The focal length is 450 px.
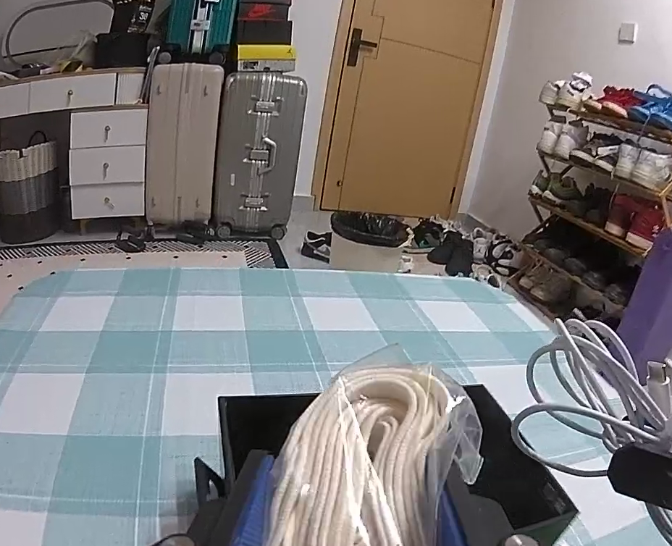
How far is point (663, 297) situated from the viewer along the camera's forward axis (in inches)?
43.36

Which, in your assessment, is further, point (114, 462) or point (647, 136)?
point (647, 136)

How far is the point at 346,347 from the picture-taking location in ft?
1.449

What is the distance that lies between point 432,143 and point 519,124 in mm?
521

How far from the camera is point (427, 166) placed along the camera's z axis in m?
2.535

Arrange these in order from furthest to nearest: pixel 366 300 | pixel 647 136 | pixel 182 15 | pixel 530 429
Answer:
pixel 182 15
pixel 647 136
pixel 366 300
pixel 530 429

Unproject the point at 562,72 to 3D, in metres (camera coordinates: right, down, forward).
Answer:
(1.078, -1.036, 1.829)

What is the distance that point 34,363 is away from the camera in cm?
33.0

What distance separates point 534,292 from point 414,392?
71.75 inches

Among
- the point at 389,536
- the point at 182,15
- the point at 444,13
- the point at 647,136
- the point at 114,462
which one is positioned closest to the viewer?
the point at 389,536

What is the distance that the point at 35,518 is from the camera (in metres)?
0.196

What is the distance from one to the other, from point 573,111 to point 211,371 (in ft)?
5.533

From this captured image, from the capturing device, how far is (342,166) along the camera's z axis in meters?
2.433

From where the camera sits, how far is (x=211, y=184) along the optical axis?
182.7 centimetres

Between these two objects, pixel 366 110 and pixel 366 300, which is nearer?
pixel 366 300

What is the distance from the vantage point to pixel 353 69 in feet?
7.211

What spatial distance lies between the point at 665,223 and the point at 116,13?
219.1cm

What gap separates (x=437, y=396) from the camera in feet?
0.401

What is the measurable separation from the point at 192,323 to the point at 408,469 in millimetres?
374

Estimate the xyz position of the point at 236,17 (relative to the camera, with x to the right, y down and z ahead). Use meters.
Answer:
(-0.426, -1.121, 1.660)

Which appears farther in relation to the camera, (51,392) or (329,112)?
(329,112)

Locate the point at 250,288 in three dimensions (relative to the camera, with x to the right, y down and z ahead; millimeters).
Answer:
(-103, 17, 528)

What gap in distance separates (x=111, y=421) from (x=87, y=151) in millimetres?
1716
